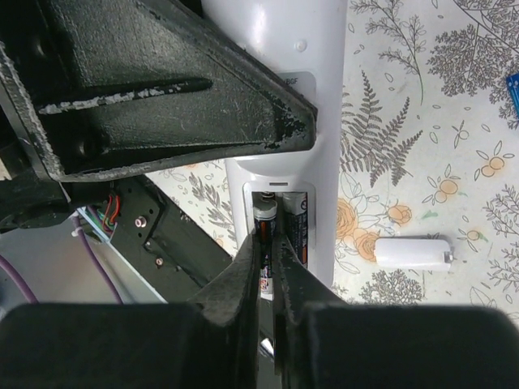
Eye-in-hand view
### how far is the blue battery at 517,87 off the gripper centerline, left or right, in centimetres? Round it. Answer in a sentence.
The horizontal offset in the image from the tool tip to the blue battery at 517,87 is 17 cm to the right.

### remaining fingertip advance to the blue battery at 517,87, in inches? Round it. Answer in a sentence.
Along the gripper's pointing direction, the blue battery at 517,87 lies ahead of the fingertips by 5 in.

